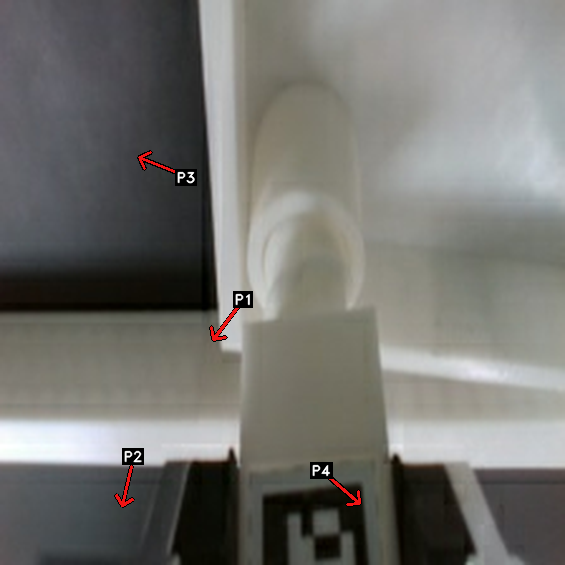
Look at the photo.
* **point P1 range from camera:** 166 millimeters.
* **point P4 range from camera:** 70 millimeters.
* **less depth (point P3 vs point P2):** Point P3.
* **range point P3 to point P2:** 180 millimeters.
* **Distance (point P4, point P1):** 105 millimeters.
